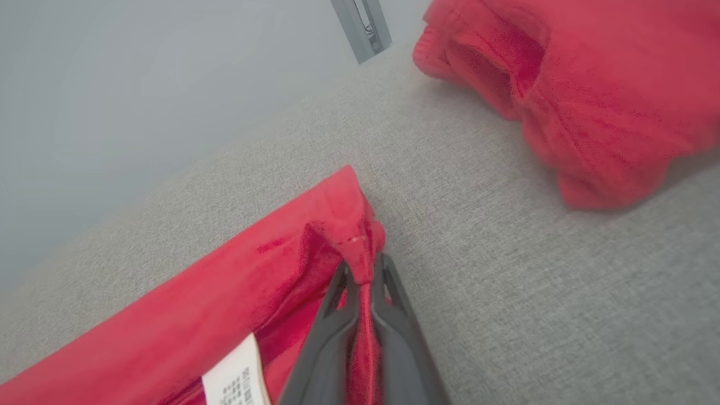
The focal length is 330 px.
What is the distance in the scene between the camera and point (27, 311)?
0.27 meters

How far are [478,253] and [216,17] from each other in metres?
0.53

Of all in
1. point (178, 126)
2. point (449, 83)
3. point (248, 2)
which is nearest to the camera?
point (449, 83)

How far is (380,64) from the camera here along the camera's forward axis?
289 millimetres

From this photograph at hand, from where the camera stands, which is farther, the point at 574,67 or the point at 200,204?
the point at 200,204

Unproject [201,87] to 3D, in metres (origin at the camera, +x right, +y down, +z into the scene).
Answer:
(-0.254, -0.182, 0.549)

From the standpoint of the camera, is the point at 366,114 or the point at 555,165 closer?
the point at 555,165

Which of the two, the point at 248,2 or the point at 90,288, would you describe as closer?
the point at 90,288

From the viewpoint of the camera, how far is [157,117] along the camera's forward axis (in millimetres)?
555

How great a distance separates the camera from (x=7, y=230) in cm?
58.9

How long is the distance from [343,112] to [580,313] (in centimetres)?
20.0

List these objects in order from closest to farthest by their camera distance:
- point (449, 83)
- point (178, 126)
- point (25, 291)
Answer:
point (449, 83), point (25, 291), point (178, 126)

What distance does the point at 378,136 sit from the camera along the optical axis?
0.21 metres

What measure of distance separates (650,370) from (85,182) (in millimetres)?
759

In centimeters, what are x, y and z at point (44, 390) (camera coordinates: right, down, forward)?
(-15.9, 9.4, 15.2)

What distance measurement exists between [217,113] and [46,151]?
279 millimetres

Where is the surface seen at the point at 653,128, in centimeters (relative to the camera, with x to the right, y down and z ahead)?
(9.2, -2.3, 10.4)

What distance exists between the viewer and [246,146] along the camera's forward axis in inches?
11.50

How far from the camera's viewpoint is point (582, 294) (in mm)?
110

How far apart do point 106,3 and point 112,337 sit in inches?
19.14

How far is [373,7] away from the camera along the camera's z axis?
0.56 meters

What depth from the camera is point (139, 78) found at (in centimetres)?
51.5

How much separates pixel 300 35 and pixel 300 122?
33.9cm
